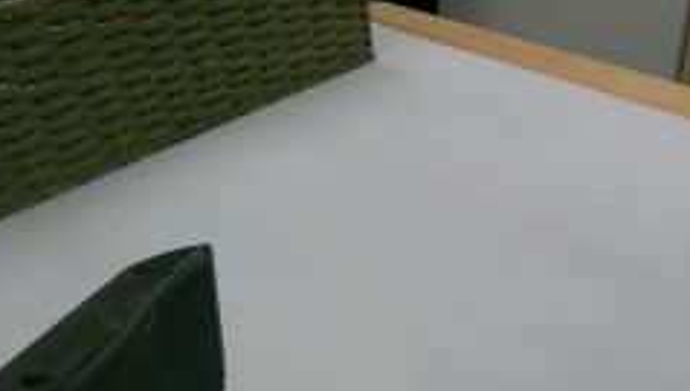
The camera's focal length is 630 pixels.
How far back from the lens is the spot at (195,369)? ~9.0 cm
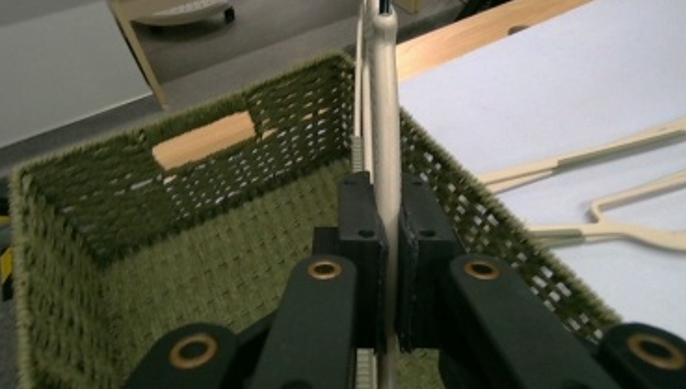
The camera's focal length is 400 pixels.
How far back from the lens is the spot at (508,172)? ~40.1 cm
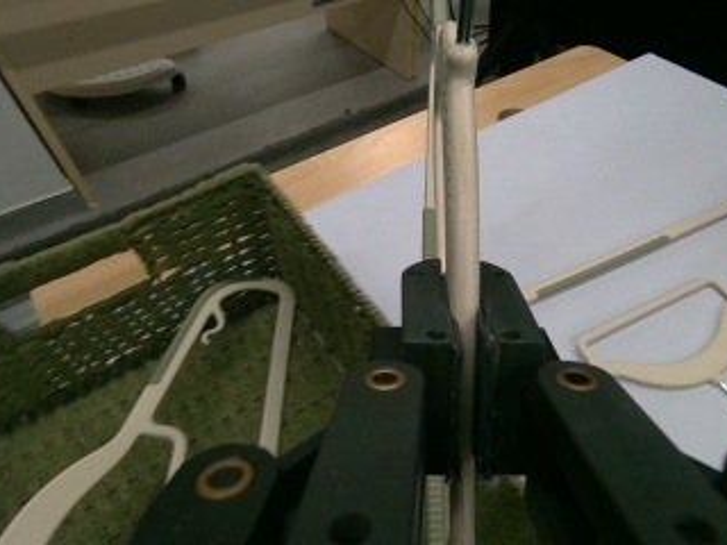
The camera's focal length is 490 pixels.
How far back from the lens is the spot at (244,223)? ~35.5 cm
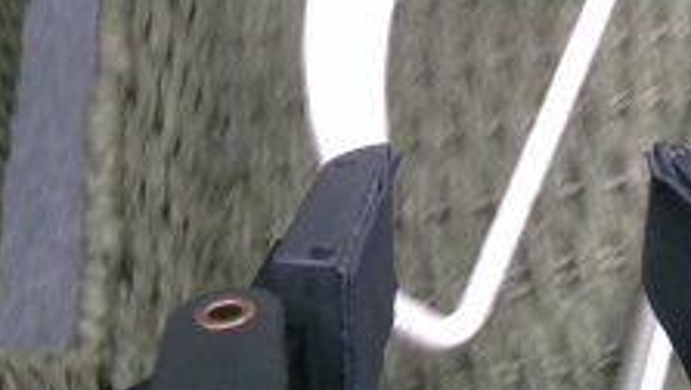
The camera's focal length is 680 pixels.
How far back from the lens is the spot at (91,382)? ~12.5 cm
